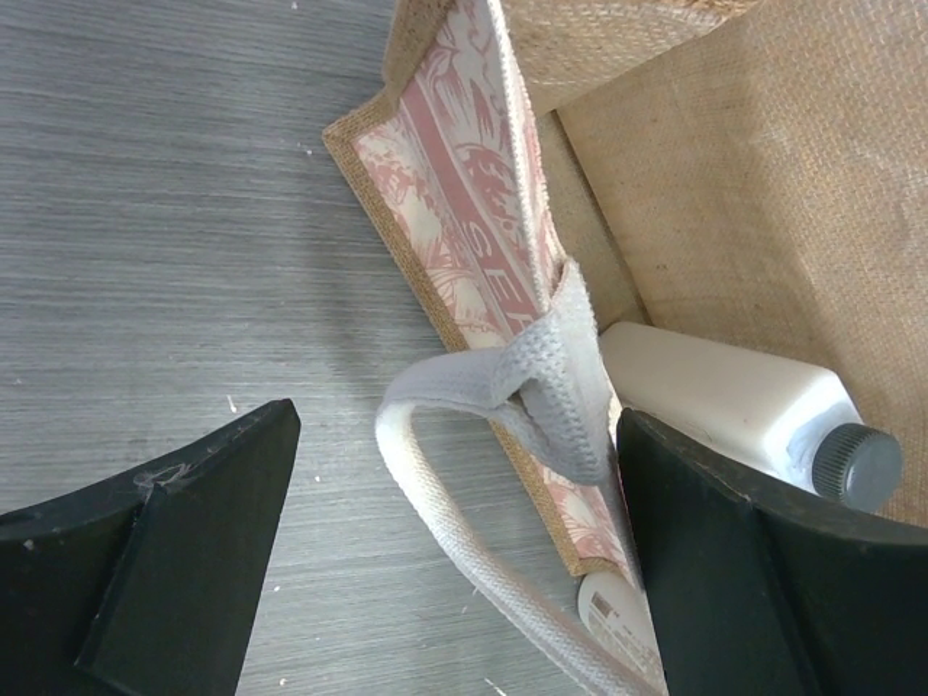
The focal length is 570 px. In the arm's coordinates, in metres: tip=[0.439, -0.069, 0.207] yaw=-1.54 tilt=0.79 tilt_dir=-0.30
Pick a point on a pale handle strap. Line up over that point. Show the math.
Pale handle strap: at (543, 384)
Going straight down, the gripper lands at: (354, 332)
Gap right in the picture ≈ 0.003 m
Gap up in the picture ≈ 0.016 m (measured parallel to the ground, though from here the point appears below the landing spot)
Picture right, in the arm's axes = (cos(yaw), sin(yaw)) = (cos(-1.54), sin(-1.54)) = (0.031, -1.000)
Picture up, in the arm's axes = (-sin(yaw), cos(yaw)) = (1.000, 0.031)
Move = gap right × picture right + gap up × picture up = 0.003 × (0.031, -1.000) + 0.016 × (1.000, 0.031) = (0.016, -0.003) m
Target = tip + move = (0.439, -0.069) + (0.016, -0.003) = (0.455, -0.072) m
Distance to move = √(0.016² + (-0.003)²) = 0.016 m
Lined up already (within 0.02 m)? 0.016 < 0.02, so yes
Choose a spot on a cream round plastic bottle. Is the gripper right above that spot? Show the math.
Cream round plastic bottle: at (780, 416)
Going straight down, the gripper lands at: (354, 332)
Gap right in the picture ≈ 0.153 m
Gap up in the picture ≈ -0.022 m
Picture right, in the arm's axes = (cos(yaw), sin(yaw)) = (cos(-1.54), sin(-1.54)) = (0.031, -1.000)
Picture up, in the arm's axes = (-sin(yaw), cos(yaw)) = (1.000, 0.031)
Move = gap right × picture right + gap up × picture up = 0.153 × (0.031, -1.000) + (-0.022) × (1.000, 0.031) = (-0.017, -0.154) m
Target = tip + move = (0.439, -0.069) + (-0.017, -0.154) = (0.422, -0.223) m
Distance to move = √((-0.017)² + (-0.154)²) = 0.155 m
Lined up (within 0.02 m)? 0.155 ≥ 0.02, so no
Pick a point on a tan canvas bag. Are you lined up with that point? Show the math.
Tan canvas bag: at (703, 163)
Going straight down, the gripper lands at: (354, 332)
Gap right in the picture ≈ 0.132 m
Gap up in the picture ≈ 0.084 m
Picture right, in the arm's axes = (cos(yaw), sin(yaw)) = (cos(-1.54), sin(-1.54)) = (0.031, -1.000)
Picture up, in the arm's axes = (-sin(yaw), cos(yaw)) = (1.000, 0.031)
Move = gap right × picture right + gap up × picture up = 0.132 × (0.031, -1.000) + 0.084 × (1.000, 0.031) = (0.088, -0.129) m
Target = tip + move = (0.439, -0.069) + (0.088, -0.129) = (0.527, -0.198) m
Distance to move = √(0.088² + (-0.129)²) = 0.156 m
Lined up (within 0.02 m)? 0.156 ≥ 0.02, so no
